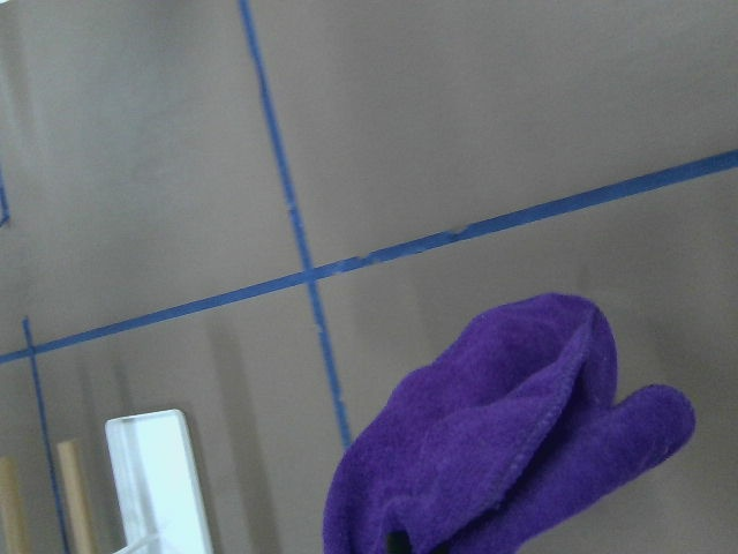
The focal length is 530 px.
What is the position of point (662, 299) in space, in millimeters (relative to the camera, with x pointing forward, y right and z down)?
(329, 180, 15)

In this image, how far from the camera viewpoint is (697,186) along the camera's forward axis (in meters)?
0.319

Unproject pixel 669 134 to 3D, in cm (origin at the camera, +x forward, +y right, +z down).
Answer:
(32.4, 18.2, -8.6)

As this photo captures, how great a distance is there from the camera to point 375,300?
0.419 metres

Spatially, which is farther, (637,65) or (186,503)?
(186,503)

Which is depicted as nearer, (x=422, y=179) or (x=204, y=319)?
(x=422, y=179)

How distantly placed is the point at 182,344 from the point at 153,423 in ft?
0.296

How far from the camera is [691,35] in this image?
1.039ft

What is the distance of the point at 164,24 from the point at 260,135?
163 millimetres

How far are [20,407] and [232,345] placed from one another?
34.9 cm

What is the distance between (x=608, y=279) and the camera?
342 mm

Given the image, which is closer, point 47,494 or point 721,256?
point 721,256

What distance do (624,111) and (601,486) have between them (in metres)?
0.246

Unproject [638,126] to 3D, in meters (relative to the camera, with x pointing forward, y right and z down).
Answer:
(0.331, 0.167, -0.093)

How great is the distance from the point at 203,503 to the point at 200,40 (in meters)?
0.434

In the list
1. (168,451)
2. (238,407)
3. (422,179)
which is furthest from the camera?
(168,451)

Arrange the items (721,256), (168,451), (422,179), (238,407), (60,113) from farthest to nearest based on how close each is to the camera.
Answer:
(60,113)
(168,451)
(238,407)
(422,179)
(721,256)

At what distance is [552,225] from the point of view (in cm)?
35.7

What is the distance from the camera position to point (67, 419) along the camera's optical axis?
60.1 cm

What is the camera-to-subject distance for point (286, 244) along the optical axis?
45.5cm

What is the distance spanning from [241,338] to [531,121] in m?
0.302

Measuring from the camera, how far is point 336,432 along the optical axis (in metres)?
0.439

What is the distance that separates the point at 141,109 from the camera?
529 millimetres
